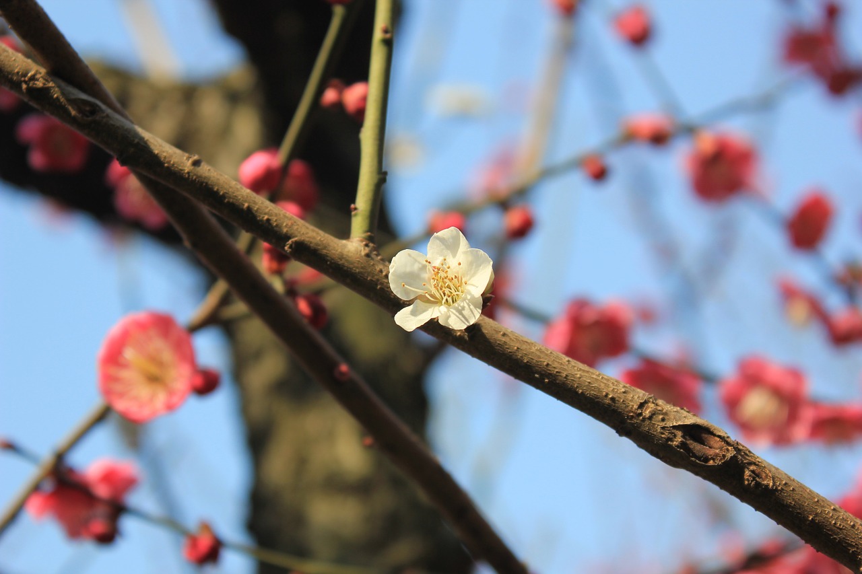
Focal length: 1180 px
- What's the grasp width for the pink blossom at pixel column 145, row 365? Report lengths in centimeters. No need to be exact.
- 2 cm
- Would you say the flower center at pixel column 147, row 365 is wider than 2.5 cm? Reply YES or NO.
- NO
